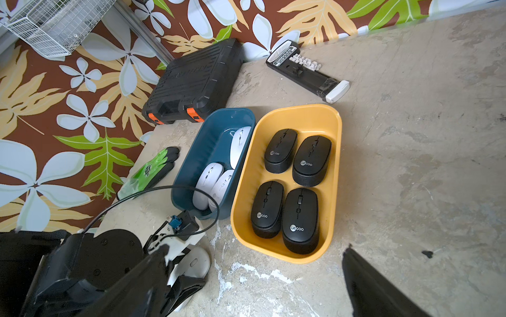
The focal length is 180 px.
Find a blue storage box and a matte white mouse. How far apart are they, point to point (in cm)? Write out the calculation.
Blue storage box: at (209, 150), depth ≈ 48.4 cm
Matte white mouse: at (239, 139), depth ≈ 43.4 cm
Difference in the image plane ≈ 8.8 cm
Depth difference = 48.4 - 43.4 = 5.0 cm
Total distance = sqrt(difference in the image plane^2 + depth difference^2) = sqrt(8.8^2 + 5.0^2) = 10.1 cm
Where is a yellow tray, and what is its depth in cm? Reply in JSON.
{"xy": [311, 119], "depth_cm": 34.7}
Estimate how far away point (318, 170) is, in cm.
30.0
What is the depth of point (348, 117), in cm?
35.2
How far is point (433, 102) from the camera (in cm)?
29.3
